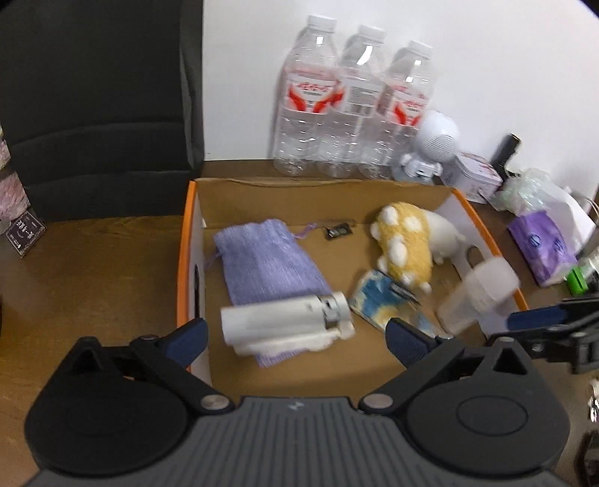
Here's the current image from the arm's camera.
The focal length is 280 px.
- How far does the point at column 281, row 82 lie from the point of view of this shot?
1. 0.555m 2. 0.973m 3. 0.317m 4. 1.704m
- 3. 0.317m
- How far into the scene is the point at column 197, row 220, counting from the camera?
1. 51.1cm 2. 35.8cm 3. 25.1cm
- 3. 25.1cm
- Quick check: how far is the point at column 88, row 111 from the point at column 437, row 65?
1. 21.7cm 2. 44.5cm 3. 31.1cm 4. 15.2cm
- 2. 44.5cm
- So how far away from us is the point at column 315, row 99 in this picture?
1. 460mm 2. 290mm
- 2. 290mm
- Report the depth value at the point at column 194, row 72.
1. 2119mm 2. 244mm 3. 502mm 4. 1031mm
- 2. 244mm
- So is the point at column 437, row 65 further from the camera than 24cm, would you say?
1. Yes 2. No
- 1. Yes
